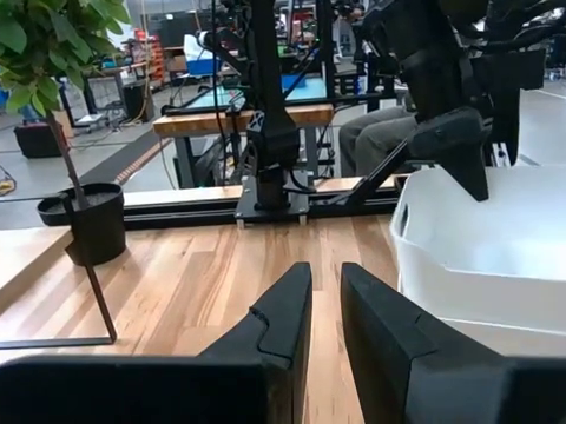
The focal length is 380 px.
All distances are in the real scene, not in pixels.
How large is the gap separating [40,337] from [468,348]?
1.723 ft

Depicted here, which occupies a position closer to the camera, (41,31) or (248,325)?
(248,325)

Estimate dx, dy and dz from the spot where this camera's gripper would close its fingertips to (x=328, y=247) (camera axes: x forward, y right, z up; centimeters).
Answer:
(46.8, 5.5, -3.4)

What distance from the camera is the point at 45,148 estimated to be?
400.7 cm

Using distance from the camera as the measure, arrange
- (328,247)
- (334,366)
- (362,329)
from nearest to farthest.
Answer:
(362,329)
(334,366)
(328,247)

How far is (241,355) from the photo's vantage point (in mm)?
58

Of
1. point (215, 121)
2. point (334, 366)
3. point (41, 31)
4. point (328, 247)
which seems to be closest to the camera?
point (334, 366)

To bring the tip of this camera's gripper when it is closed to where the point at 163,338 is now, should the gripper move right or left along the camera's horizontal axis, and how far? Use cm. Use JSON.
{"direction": "left", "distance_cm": 14.9}

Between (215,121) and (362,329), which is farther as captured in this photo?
(215,121)

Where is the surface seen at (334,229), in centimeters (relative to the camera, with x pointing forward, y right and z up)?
(63.0, 8.5, -2.8)

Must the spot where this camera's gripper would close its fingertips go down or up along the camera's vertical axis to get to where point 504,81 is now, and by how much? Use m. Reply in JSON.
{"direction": "up", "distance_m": 0.134}

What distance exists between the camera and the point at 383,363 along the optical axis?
7.0 centimetres

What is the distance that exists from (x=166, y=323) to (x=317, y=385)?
203mm

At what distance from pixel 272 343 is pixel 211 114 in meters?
1.706

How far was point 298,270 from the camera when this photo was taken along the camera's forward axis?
99 millimetres

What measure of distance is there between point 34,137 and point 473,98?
14.943 feet

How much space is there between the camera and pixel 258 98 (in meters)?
0.602

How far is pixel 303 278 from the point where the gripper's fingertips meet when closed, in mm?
20

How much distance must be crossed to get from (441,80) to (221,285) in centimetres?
36.0

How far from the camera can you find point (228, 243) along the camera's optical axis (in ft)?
2.030

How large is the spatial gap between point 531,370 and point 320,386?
0.350 m

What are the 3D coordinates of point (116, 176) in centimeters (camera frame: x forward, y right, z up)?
(339.3, -146.1, 31.4)

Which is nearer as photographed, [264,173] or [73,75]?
[73,75]

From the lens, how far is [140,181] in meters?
3.294

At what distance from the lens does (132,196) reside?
0.822 meters

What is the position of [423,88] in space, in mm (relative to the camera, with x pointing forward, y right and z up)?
(329, 123, 107)

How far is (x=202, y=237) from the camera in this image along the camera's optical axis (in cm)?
64.9
